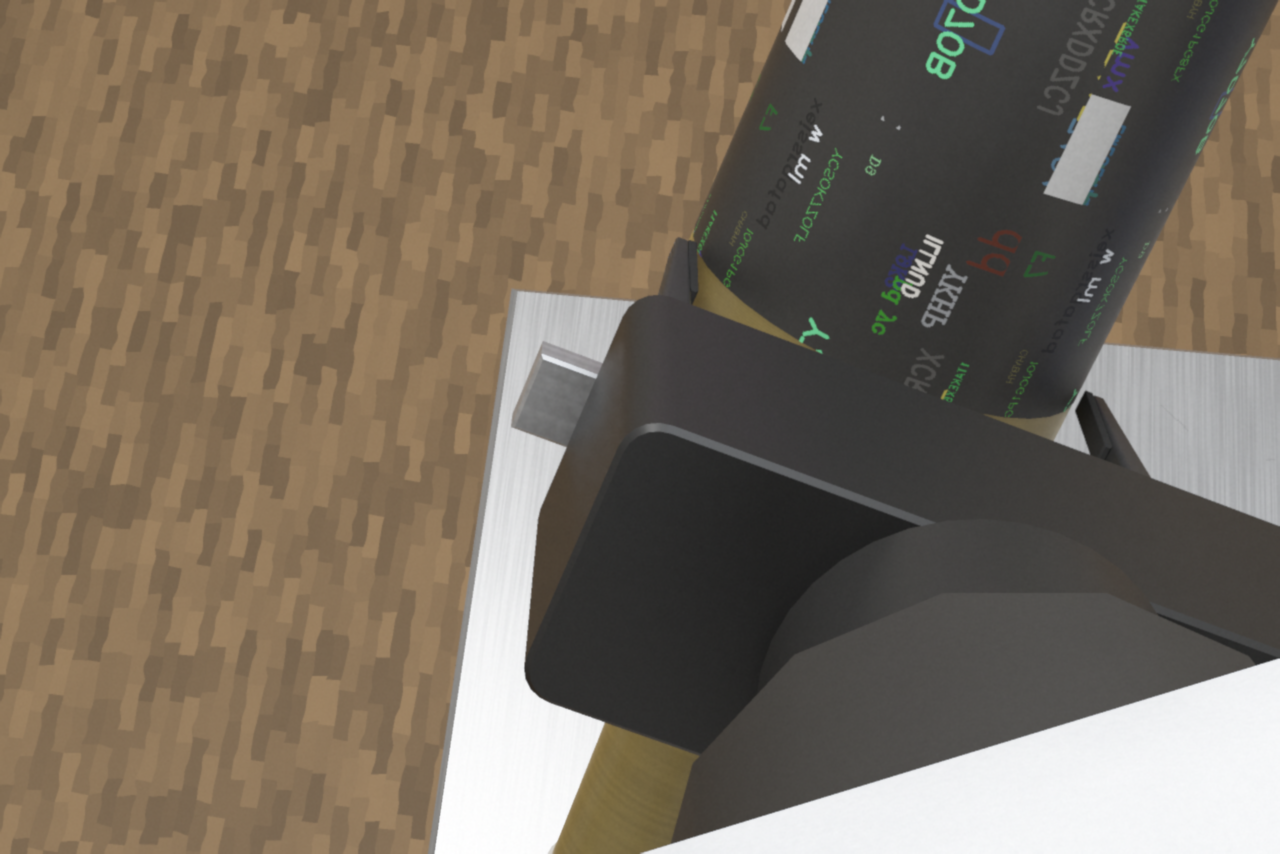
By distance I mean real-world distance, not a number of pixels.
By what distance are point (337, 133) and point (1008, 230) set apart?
4.351 ft

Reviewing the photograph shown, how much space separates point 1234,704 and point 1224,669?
0.151 ft

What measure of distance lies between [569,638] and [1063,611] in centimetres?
8.3

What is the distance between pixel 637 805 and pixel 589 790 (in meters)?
0.013

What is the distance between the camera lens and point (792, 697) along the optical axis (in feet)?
0.984

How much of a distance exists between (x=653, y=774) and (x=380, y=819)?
100.9 cm

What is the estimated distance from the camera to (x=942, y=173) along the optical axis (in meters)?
0.443

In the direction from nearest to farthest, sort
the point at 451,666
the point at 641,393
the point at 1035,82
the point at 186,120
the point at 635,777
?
1. the point at 641,393
2. the point at 1035,82
3. the point at 635,777
4. the point at 451,666
5. the point at 186,120

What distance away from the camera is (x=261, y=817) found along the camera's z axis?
150.3 cm

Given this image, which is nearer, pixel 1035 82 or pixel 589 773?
pixel 1035 82

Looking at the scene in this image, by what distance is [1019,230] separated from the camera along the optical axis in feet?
1.465

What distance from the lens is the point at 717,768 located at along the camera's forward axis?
30.6cm

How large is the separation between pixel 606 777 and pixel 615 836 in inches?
0.46

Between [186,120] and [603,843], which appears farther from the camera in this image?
[186,120]

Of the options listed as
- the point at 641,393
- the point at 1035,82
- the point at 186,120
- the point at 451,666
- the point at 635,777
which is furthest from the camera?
the point at 186,120

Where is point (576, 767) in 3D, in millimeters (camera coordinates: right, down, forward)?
(-16, 84, 664)

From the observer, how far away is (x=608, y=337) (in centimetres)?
72.6

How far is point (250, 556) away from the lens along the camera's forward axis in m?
1.584

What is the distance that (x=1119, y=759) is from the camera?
0.248 meters

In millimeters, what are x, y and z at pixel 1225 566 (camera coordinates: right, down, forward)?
(83, 20, 380)

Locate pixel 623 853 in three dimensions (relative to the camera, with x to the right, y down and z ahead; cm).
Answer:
(-0.3, 8.3, 52.4)

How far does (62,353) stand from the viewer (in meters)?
1.653

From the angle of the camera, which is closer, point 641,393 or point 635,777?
point 641,393
